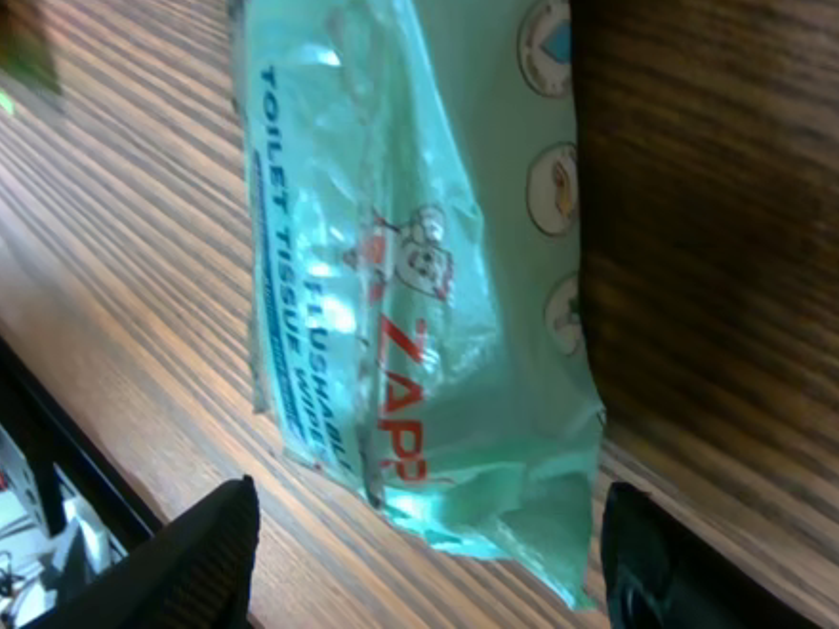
| range to the crinkly mint-green plastic packet at <428, 389> from gripper tips | 2.7 centimeters |
